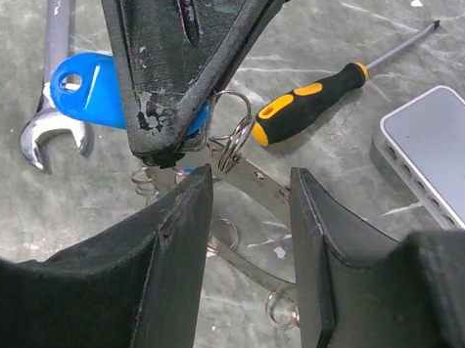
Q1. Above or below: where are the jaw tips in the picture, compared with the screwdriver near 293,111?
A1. In the picture, the jaw tips are below the screwdriver near 293,111.

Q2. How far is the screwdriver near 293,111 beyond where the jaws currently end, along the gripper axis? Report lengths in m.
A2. 0.12 meters along the approach axis.

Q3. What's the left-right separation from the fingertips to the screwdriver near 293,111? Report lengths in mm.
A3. Around 23 millimeters right.

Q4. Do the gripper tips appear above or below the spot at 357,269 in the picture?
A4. The gripper tips appear above the spot at 357,269 in the picture.

